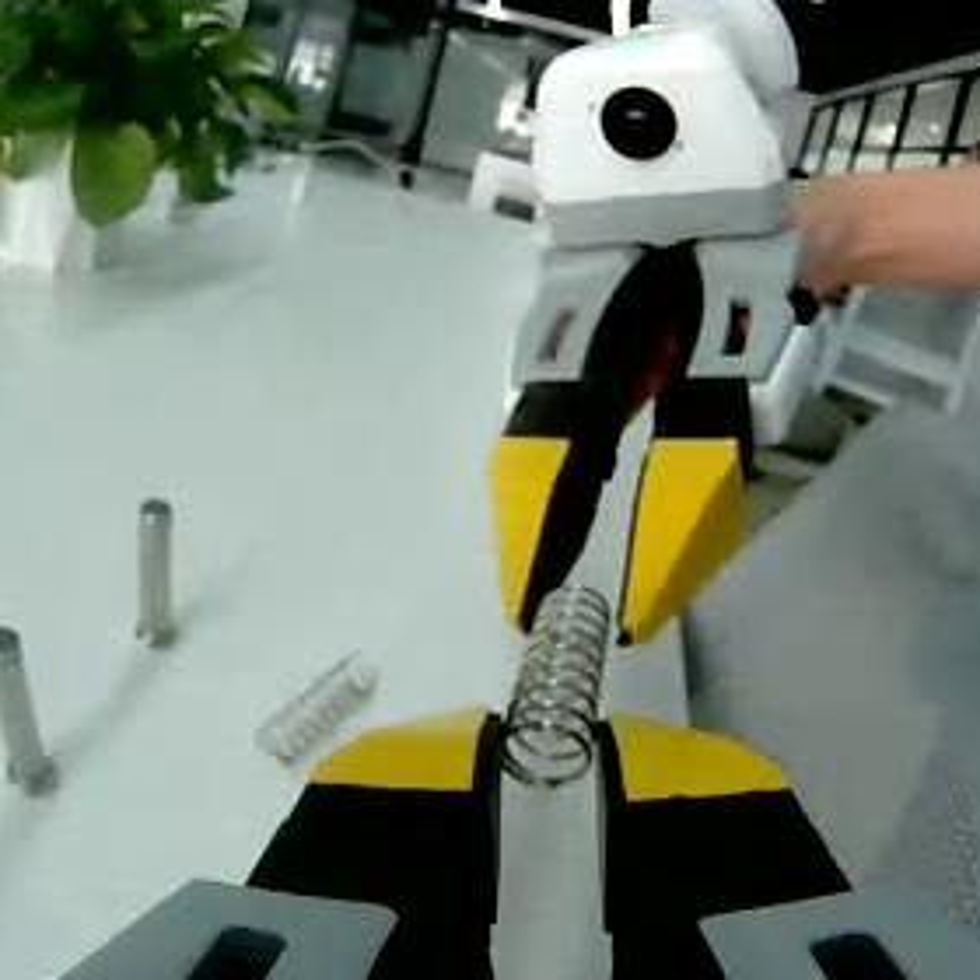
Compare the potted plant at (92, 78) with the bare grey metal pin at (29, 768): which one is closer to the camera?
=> The bare grey metal pin
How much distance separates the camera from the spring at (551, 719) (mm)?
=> 115mm
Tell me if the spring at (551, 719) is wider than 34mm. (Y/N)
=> N
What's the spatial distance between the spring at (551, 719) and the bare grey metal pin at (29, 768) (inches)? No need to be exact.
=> 6in
